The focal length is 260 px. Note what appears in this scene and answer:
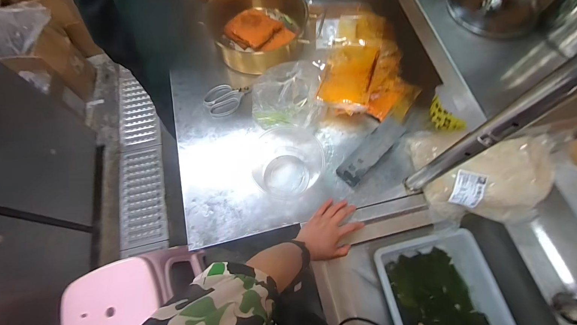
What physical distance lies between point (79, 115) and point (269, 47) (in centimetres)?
165.6

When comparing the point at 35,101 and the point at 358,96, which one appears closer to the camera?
the point at 358,96

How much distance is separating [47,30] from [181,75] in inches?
53.78

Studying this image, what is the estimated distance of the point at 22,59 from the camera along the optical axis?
4.381ft

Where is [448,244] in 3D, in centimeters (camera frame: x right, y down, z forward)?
(49.3, 25.3, 81.0)

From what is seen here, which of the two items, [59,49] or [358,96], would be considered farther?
[59,49]

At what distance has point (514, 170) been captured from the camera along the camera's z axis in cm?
60.5

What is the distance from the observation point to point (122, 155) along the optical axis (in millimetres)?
1688

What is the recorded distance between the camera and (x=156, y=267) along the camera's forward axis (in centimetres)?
96.2

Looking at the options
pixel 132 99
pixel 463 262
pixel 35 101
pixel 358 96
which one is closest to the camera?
pixel 358 96

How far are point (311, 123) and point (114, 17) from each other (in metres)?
0.587

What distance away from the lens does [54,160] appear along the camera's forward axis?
1.209 meters

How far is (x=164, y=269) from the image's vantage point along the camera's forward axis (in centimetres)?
99.7

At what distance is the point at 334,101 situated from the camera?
0.708m

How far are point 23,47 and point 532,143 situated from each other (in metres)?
2.220

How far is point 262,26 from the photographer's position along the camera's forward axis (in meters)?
0.790

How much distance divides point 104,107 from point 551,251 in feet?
7.584

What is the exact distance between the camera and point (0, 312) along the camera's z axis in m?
0.866

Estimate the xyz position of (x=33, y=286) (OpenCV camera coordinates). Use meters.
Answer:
(-0.981, 0.479, 0.992)

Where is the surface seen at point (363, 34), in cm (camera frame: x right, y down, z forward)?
(22.3, -38.3, 78.5)

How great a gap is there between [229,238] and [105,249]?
1292 millimetres

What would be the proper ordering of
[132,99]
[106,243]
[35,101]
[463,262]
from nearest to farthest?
1. [463,262]
2. [35,101]
3. [106,243]
4. [132,99]

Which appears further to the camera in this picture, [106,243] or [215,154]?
[106,243]
